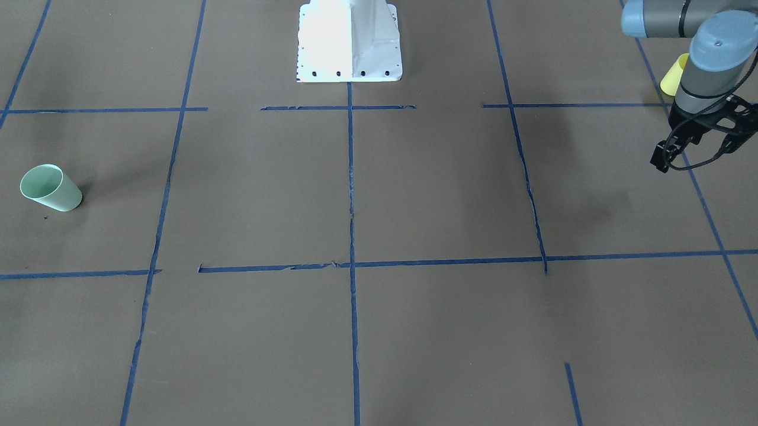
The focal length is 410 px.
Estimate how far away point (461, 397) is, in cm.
74.7
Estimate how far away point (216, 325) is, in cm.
77.7
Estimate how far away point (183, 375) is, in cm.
73.9
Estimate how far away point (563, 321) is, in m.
0.808
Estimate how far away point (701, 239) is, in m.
0.892
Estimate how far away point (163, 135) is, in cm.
94.3
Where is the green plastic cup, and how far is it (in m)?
(46, 184), 0.833 m
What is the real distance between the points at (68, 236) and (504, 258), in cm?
89.4
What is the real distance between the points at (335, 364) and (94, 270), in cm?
51.2
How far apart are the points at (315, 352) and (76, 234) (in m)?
0.553
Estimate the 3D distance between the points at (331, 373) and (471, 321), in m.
0.284
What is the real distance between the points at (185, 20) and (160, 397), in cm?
92.0
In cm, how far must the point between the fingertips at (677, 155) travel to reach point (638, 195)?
11.8
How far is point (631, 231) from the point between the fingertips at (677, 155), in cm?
17.8
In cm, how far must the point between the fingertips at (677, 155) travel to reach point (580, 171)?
18.5
